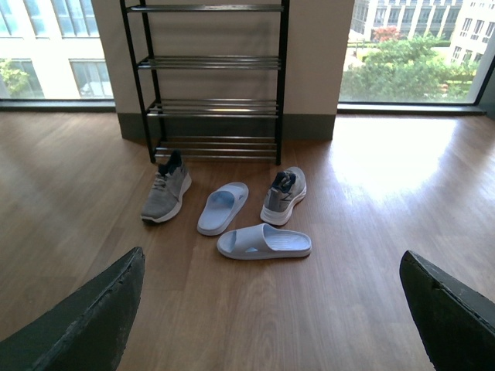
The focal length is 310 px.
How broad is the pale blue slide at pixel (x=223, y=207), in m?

The real width of the pale blue slide at pixel (x=223, y=207) is roughly 0.107 m.

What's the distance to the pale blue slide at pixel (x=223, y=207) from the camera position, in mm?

The camera is separated from the pale blue slide at pixel (x=223, y=207) by 927 mm.

